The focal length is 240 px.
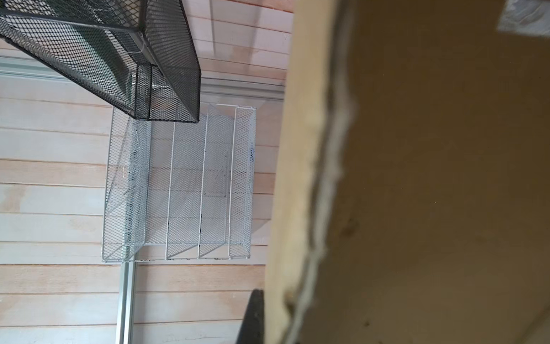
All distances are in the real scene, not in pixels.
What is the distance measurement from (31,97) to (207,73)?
434 mm

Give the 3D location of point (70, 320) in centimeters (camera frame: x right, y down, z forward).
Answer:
(-50.8, 34.5, 57.8)

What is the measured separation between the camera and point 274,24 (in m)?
0.407

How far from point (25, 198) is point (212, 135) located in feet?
1.559

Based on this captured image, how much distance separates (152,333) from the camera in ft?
2.030

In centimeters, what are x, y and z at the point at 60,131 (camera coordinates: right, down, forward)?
(-54.1, -9.7, 57.6)

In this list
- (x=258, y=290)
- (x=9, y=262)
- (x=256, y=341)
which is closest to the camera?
(x=256, y=341)

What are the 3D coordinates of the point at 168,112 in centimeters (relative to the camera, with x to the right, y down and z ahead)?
(-22.6, -11.7, 49.0)

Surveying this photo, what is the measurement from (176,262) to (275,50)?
55.1 cm

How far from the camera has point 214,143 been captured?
626mm

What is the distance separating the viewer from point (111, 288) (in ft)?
1.959

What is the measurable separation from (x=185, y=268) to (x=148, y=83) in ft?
1.450

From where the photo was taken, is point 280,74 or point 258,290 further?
point 280,74

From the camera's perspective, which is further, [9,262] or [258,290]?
[9,262]

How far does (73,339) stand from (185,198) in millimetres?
419

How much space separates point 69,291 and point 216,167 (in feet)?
1.503

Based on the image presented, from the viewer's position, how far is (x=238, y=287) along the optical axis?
66.3 centimetres

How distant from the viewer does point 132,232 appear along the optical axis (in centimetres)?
56.2

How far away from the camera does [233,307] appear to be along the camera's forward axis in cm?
65.9

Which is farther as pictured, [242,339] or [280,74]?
[280,74]

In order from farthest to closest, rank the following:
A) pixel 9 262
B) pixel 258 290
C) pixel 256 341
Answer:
pixel 9 262 → pixel 258 290 → pixel 256 341

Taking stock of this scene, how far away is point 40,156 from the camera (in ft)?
1.858

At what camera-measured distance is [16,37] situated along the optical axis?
19.3cm
